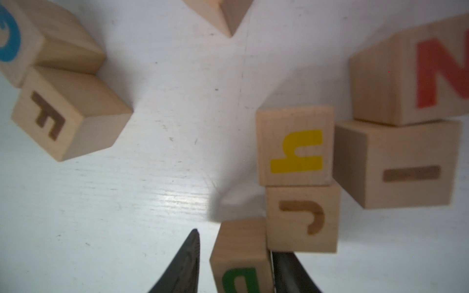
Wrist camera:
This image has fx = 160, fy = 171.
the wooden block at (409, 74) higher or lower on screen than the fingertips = Higher.
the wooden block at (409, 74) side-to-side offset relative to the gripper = Right: 57 mm.
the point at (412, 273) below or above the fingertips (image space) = Below.
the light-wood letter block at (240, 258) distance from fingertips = 22 mm.
